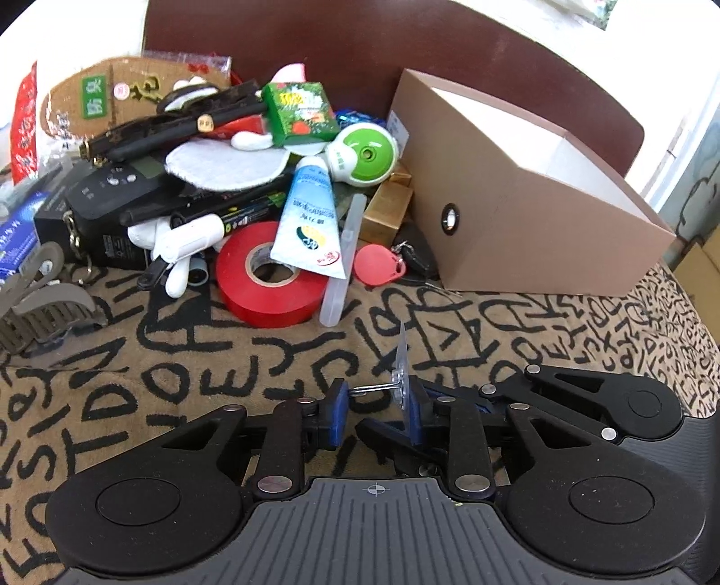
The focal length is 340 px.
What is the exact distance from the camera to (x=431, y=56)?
1.112 feet

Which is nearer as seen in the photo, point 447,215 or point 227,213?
point 227,213

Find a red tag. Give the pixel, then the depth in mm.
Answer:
[379,268], 245 mm

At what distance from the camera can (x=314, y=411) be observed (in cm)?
10.3

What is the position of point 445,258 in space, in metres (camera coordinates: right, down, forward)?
(0.059, -0.039, 0.270)

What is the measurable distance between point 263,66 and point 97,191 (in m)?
0.277

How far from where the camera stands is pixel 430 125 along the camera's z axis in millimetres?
286

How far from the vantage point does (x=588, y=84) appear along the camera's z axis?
0.376 meters

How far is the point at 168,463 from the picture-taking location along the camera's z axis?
0.198 feet

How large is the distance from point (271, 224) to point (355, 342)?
100mm

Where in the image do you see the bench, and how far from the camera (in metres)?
[180,369], 0.161 metres

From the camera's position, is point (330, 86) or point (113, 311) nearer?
point (113, 311)

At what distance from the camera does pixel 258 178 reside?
21.6cm

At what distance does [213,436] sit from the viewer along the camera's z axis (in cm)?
7.5

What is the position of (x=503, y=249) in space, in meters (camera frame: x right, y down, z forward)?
(0.099, -0.043, 0.242)

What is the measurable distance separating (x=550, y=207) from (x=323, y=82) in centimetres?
30.9

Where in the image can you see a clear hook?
(400,359)

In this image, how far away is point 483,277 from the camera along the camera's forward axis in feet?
0.874

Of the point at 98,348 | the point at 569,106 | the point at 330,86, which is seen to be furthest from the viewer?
the point at 569,106

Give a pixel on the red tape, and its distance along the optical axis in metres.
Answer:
[270,288], 0.196 metres

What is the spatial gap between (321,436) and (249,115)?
0.251 meters
